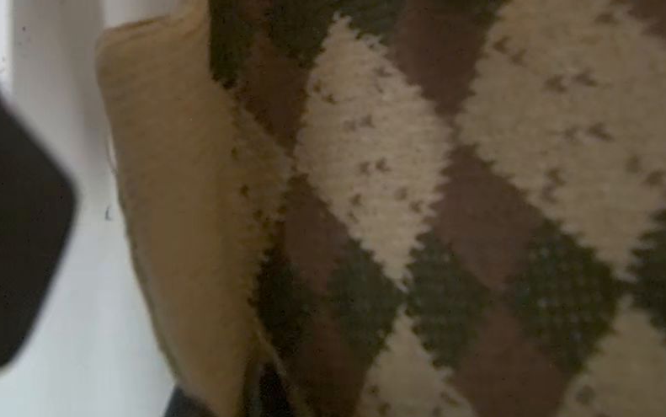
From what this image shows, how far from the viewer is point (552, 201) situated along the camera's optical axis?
0.081 metres

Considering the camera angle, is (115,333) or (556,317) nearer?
(556,317)

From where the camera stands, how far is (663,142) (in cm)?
7.5

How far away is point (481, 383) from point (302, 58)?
0.050 m

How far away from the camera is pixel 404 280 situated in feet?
0.294

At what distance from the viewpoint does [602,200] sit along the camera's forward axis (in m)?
0.079

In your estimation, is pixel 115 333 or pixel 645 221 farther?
pixel 115 333

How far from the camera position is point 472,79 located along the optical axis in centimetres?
8.2

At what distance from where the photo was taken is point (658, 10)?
7.3cm

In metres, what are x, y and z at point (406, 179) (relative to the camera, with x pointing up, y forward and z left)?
(0.005, 0.087, -0.010)

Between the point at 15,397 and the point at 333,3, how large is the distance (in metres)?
0.118

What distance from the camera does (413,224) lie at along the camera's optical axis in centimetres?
8.8

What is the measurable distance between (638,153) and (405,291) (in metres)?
0.034

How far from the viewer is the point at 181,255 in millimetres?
89

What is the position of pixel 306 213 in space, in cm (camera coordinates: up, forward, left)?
(0.0, 9.5, 0.5)

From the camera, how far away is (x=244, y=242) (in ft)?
0.328

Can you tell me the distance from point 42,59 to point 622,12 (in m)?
0.115

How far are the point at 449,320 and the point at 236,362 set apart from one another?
1.30 inches

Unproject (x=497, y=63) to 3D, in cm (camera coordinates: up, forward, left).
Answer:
(1.9, 8.0, -2.2)

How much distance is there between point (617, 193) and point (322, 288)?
0.042 m

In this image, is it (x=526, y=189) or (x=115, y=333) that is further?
(x=115, y=333)
